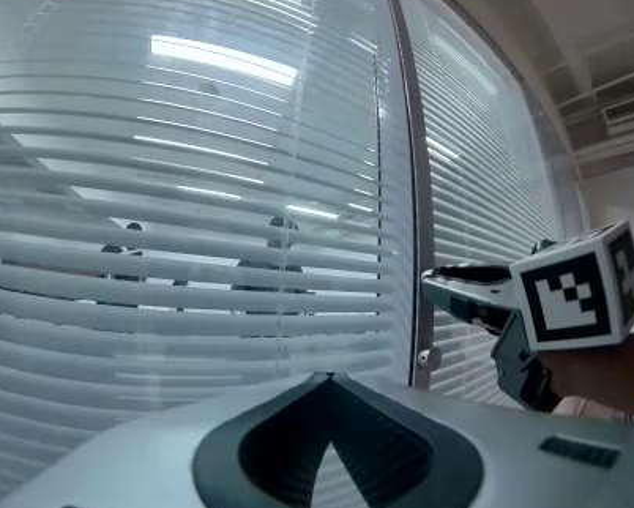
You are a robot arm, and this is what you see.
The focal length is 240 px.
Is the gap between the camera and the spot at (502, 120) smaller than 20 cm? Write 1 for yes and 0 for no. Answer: 0
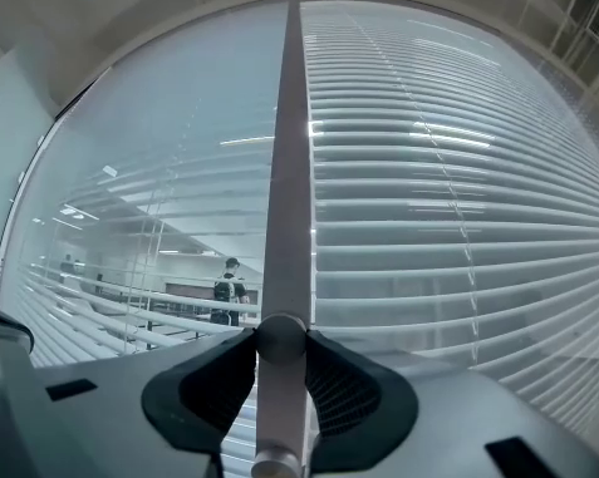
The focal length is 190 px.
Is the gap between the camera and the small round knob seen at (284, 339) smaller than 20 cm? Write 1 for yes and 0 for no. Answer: 1
